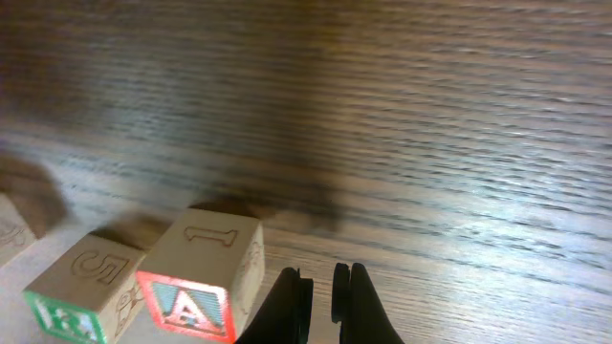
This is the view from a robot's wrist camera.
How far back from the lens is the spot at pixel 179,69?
Around 90 mm
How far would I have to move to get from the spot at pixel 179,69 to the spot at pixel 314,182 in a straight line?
Around 53 mm
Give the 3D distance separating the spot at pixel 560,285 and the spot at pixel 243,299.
Around 105 mm
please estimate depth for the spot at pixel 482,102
Around 79 mm
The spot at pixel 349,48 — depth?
Around 78 mm
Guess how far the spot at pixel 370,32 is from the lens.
Around 76 mm
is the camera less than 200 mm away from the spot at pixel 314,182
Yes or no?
Yes
